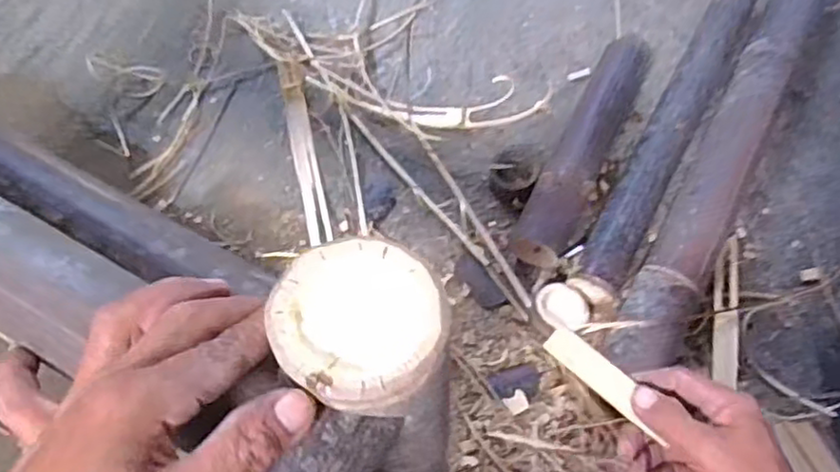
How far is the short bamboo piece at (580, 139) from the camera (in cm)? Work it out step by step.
Edge pixels: (642, 38), (528, 266)
Actual size ≈ 30.3 cm
Size in pixels = √((642 - 528)² + (266 - 38)²) = 255 px
Focal length ≈ 680 px
Depth = focal length × actual size / size in pixels = 680 × 30.3 / 255 = 80.8 cm
